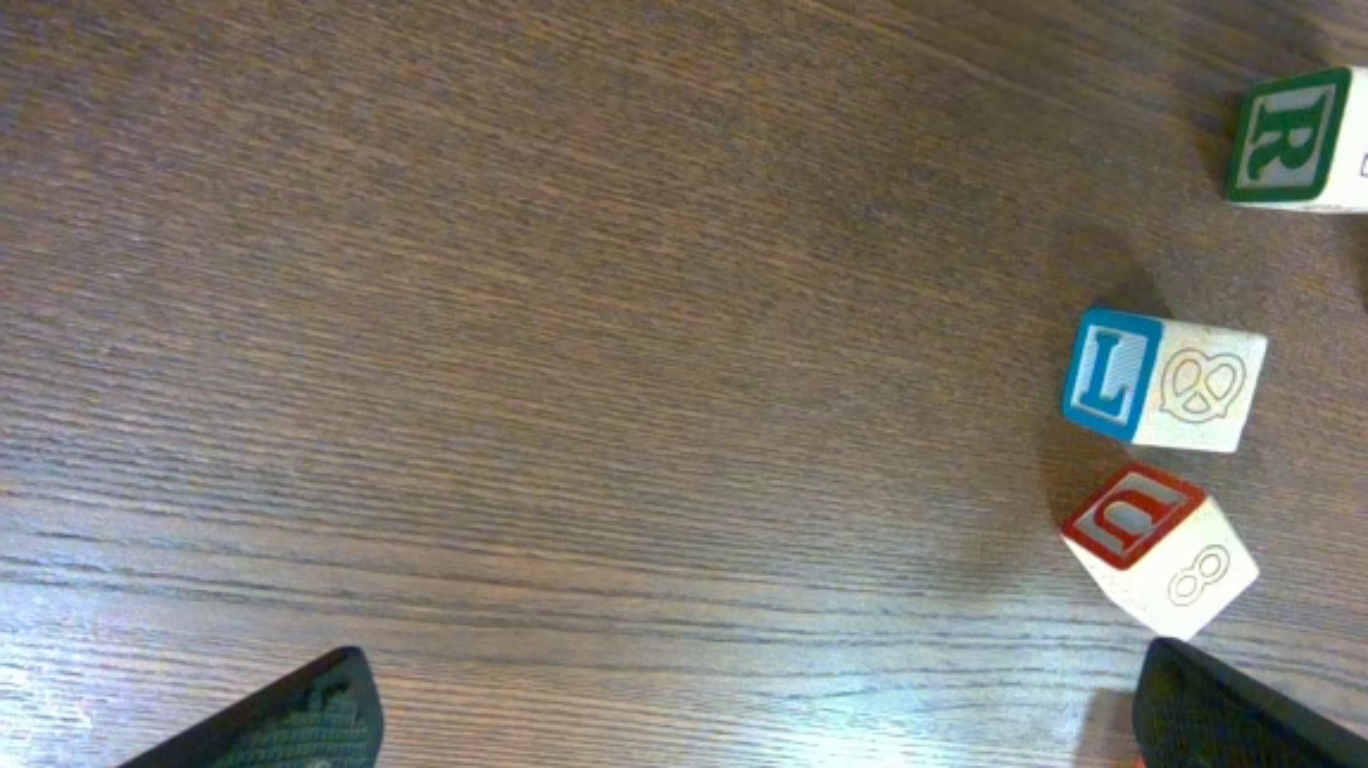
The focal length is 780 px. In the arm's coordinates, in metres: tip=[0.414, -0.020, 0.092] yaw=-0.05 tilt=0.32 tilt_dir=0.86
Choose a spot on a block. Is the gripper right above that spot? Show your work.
Block: at (1345, 124)
Where the gripper would land: (678, 468)
Error right in the image ≈ 0.149 m
Error up in the image ≈ 0.084 m
Image right, in the arm's axes = (cos(yaw), sin(yaw)) = (cos(-0.05), sin(-0.05)) = (0.999, -0.050)
Image up, in the arm's axes = (-sin(yaw), cos(yaw)) = (0.050, 0.999)
Move = error right · image right + error up · image up = 0.149 · (0.999, -0.050) + 0.084 · (0.050, 0.999) = (0.153, 0.076) m
Goal = tip + move = (0.414, -0.020) + (0.153, 0.076) = (0.567, 0.056) m
Distance to move = √(0.153² + 0.076²) = 0.171 m
Lined up (within 0.02 m)? 0.171 ≥ 0.02, so no
